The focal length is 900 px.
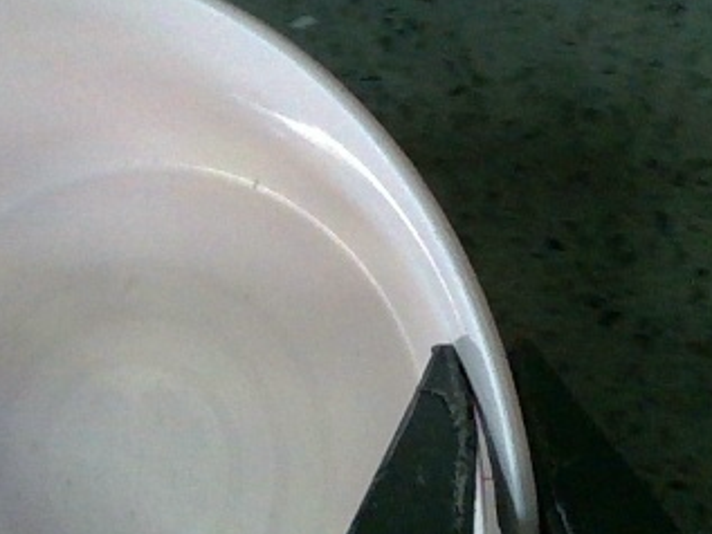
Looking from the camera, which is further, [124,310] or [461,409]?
[124,310]

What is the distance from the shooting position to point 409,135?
5.35 inches

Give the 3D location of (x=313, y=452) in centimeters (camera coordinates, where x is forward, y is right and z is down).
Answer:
(12.2, -0.5, 2.4)

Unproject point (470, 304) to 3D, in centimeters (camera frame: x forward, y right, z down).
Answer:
(8.7, 1.1, 0.3)

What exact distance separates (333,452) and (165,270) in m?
0.035

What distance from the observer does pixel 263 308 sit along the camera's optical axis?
125 mm

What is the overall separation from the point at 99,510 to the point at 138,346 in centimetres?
2.3

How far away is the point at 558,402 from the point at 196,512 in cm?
6.2

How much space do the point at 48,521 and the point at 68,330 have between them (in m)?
0.027

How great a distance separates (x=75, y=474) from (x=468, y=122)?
0.077 meters

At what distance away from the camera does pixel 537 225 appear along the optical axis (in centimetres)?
13.0

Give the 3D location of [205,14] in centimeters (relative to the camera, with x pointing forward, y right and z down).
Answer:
(8.6, -1.5, -2.5)

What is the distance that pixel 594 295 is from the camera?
0.415 feet

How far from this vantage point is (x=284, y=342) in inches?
4.90

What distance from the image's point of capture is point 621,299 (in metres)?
0.125

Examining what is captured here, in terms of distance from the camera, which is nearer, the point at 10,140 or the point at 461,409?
the point at 461,409

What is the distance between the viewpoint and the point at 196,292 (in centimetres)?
12.8

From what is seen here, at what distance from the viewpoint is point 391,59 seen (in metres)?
0.139

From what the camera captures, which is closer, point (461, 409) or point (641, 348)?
point (461, 409)

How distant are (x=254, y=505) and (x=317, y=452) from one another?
1.2cm

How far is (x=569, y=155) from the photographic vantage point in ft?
0.426
